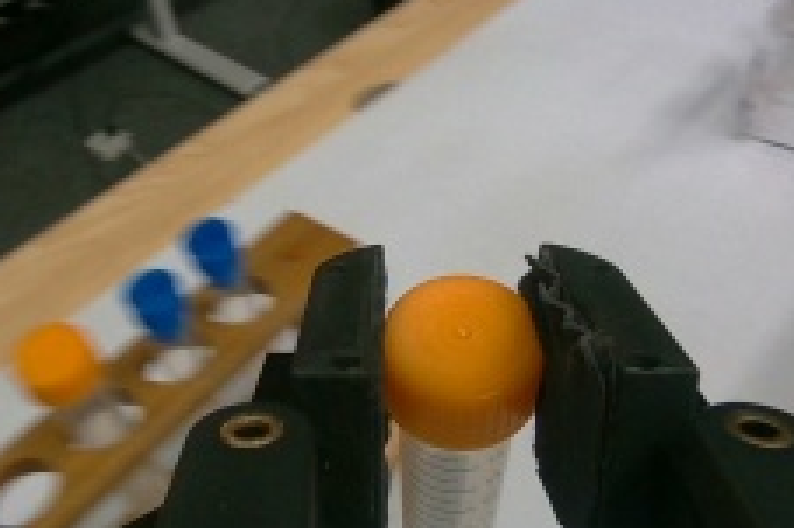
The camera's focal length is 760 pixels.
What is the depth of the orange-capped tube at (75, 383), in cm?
19.3
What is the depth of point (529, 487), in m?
0.30
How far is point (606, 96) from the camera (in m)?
0.48
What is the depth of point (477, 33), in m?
0.55
